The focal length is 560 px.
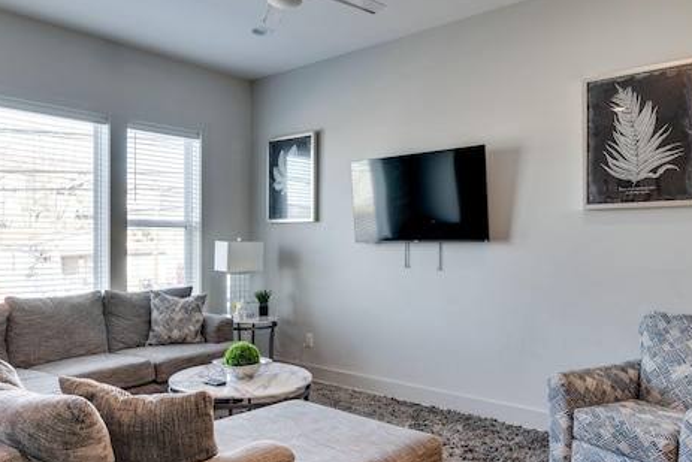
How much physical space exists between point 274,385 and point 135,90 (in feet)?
9.80

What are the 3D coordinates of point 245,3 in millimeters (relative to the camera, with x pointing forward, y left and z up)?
(3845, 690, 1544)

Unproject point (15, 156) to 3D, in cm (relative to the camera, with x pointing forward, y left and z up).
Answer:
(392, 241, 55)

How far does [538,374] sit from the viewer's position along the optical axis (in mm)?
3801

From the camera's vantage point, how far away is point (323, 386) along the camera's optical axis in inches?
189

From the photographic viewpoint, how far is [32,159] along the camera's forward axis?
4005 mm

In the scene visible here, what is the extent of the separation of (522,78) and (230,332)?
2.87 metres

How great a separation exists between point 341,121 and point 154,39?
1680mm

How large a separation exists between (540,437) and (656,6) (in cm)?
269

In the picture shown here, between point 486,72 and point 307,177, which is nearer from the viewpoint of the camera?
point 486,72

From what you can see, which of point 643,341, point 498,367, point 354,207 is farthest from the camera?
point 354,207

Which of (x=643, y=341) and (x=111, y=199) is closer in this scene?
(x=643, y=341)

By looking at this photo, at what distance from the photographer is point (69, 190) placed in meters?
4.22

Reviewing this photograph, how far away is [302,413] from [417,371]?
2.05 meters

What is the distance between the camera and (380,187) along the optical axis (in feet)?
14.9

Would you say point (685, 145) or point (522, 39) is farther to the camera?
point (522, 39)

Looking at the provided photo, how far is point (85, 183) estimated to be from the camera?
4.34m

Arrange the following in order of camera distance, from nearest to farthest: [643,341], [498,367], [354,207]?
[643,341]
[498,367]
[354,207]

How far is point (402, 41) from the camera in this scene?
4583 mm

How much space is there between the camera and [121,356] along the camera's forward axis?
12.3 feet

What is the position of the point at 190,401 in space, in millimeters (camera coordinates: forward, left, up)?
(1513, 438, -480)

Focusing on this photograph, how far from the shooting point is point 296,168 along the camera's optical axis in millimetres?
5228

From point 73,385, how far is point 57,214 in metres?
2.98
